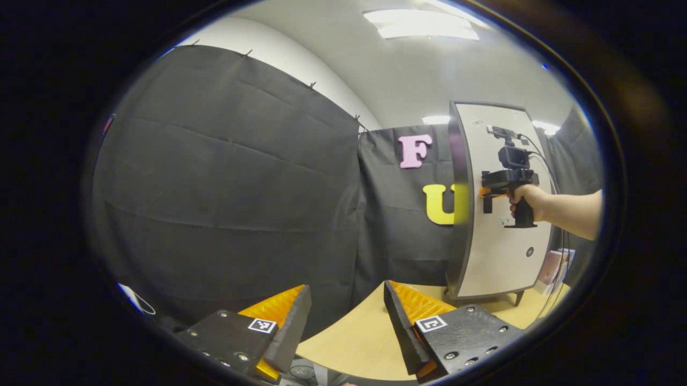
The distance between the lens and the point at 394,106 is 263.3 centimeters.
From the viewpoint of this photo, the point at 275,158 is 78.2 centimeters away.
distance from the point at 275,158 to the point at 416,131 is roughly 119.5 centimeters
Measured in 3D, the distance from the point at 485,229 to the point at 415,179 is 81.9 centimeters.
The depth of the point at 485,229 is 38.4 centimeters.
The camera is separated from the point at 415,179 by 116.0 centimeters.
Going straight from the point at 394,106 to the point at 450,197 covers 247.2 centimeters.
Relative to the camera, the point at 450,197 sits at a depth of 100.2 centimeters.
